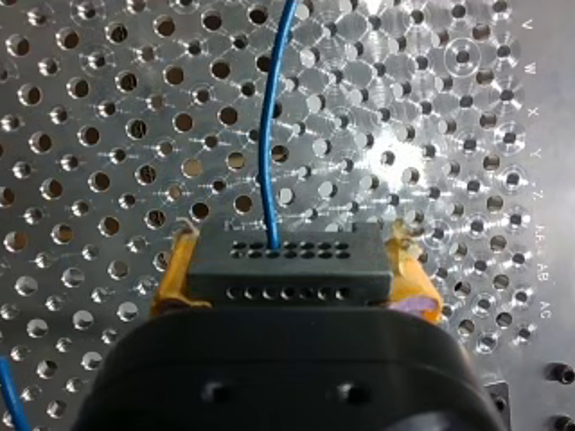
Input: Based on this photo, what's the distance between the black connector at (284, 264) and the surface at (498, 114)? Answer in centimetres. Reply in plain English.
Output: Between the black connector at (284, 264) and the surface at (498, 114), the distance is 19.9 cm.
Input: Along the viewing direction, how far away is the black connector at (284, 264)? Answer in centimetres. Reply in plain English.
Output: From where the picture was taken, the black connector at (284, 264) is about 11.1 cm away.
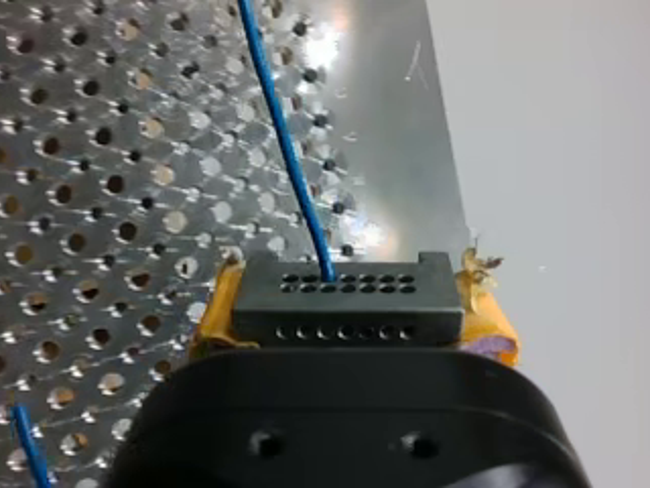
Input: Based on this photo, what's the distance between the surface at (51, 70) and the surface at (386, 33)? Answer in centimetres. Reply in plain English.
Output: Between the surface at (51, 70) and the surface at (386, 33), the distance is 14.8 cm.
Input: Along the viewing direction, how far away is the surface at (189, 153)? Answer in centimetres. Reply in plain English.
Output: From where the picture was taken, the surface at (189, 153) is about 27.2 cm away.
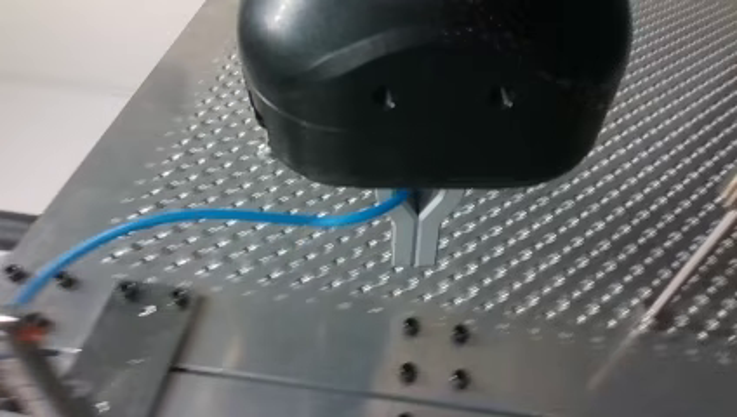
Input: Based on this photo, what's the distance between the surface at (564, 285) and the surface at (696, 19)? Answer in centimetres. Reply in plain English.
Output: Between the surface at (564, 285) and the surface at (696, 19), the distance is 55.0 cm.
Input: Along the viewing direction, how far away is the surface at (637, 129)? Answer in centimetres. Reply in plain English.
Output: From where the picture was taken, the surface at (637, 129) is about 50.4 cm away.
